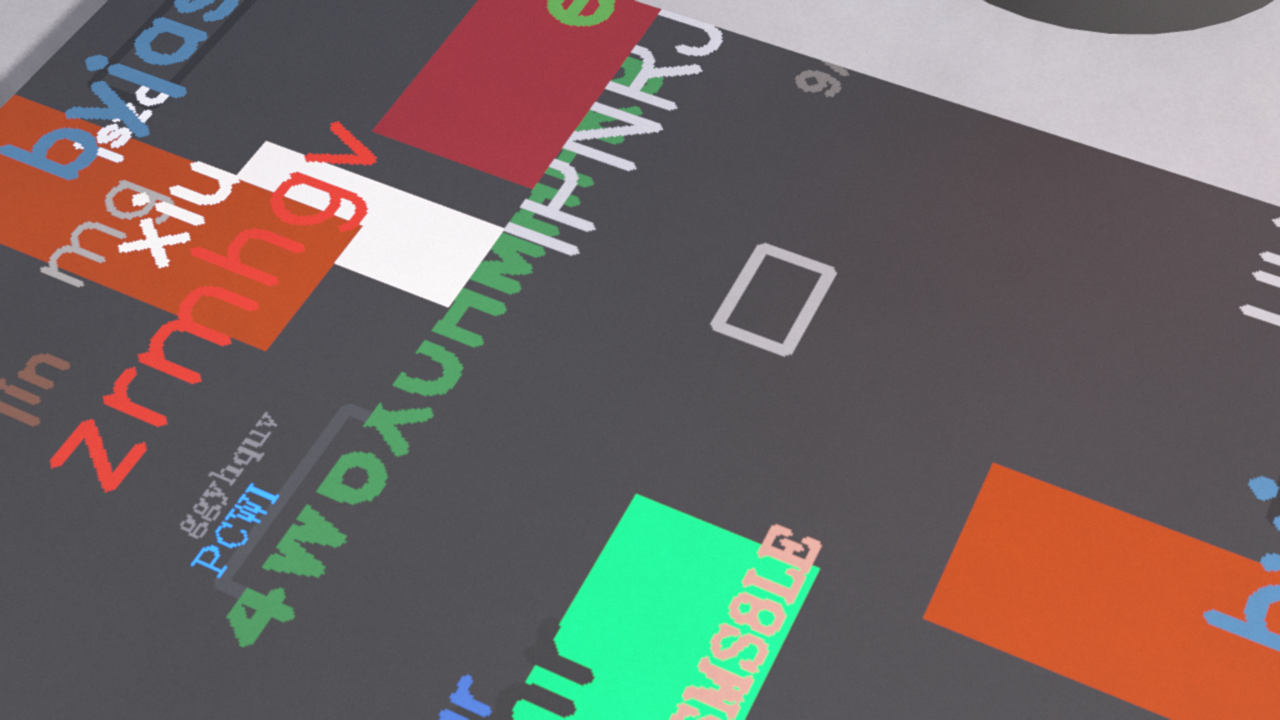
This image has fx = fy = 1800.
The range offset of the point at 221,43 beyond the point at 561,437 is 5 centimetres.
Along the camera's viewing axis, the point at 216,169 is 26 centimetres out.
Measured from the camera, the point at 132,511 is 22 centimetres away.
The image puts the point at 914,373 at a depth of 23 centimetres.
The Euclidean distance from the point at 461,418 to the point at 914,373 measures 6 centimetres.
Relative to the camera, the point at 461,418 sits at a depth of 23 centimetres.
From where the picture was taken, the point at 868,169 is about 25 centimetres away.
